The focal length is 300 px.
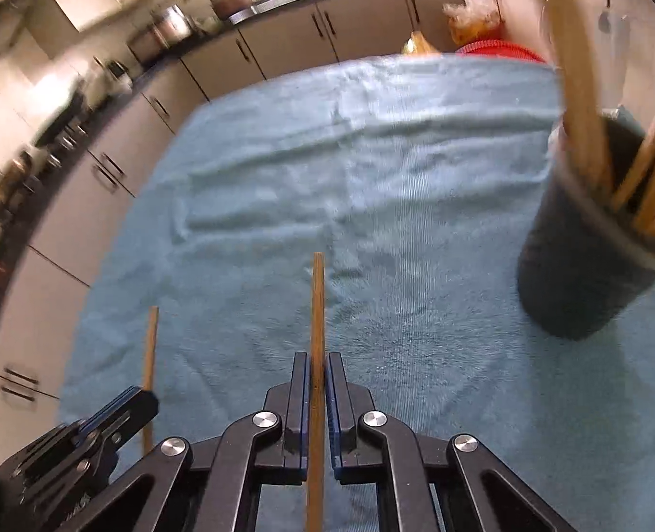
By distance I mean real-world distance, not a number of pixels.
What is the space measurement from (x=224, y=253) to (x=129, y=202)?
3.201 feet

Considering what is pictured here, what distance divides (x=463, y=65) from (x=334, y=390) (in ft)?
1.393

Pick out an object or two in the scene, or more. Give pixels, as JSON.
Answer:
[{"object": "holder", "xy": [577, 284]}]

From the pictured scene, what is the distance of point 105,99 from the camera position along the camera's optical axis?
1.009 meters

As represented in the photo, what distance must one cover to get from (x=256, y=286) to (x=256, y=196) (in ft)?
0.310

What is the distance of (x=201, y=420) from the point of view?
16.3cm

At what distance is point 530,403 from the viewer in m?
0.118

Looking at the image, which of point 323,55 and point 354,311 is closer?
point 354,311

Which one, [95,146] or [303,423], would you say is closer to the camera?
[303,423]

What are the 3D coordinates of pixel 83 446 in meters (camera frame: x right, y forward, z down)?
(-0.114, 0.082, 0.083)

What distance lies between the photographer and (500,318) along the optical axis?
148 millimetres

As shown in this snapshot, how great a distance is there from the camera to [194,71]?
1.161 m

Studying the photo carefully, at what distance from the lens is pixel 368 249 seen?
7.71 inches

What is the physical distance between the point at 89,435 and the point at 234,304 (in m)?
0.135

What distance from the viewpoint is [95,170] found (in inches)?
29.64

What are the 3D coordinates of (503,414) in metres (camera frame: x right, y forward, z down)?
(0.094, 0.121, 0.076)

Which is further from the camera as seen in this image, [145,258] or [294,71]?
[294,71]

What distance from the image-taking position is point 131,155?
2.960ft
